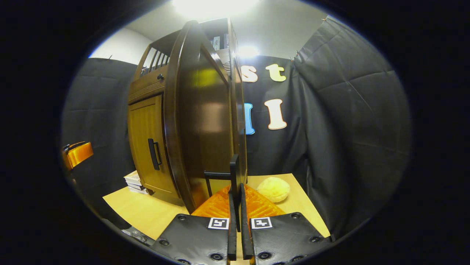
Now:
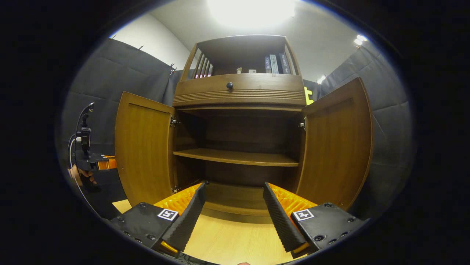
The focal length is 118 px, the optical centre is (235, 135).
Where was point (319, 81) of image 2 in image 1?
[292, 58]
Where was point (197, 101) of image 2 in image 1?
[141, 96]
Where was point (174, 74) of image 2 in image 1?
[144, 72]
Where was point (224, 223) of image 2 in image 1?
[184, 209]
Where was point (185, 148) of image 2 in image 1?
hidden
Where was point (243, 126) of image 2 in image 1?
hidden
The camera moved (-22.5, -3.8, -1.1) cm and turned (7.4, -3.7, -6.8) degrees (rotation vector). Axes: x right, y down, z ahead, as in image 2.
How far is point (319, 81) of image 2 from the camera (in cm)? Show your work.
Same point in image 1: (292, 58)
Lens distortion: too large to triangulate
Depth ~ 111.3 cm
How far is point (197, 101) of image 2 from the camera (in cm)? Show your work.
Same point in image 1: (141, 96)
Lens distortion: too large to triangulate
Depth ~ 44.5 cm
